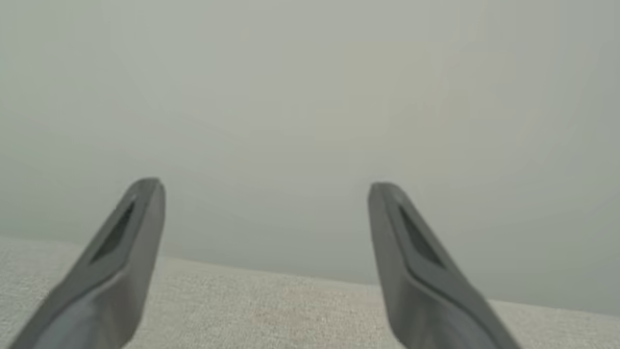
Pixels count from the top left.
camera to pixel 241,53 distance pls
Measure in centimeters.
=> Approximately 58.3 cm.
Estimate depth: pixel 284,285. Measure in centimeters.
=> Approximately 43.2 cm.
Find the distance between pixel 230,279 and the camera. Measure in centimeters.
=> Approximately 42.9 cm.
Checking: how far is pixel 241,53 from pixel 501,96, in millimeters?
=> Approximately 290 mm.
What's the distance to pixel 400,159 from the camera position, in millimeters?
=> Approximately 620 mm.
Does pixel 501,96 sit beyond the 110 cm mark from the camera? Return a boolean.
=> False
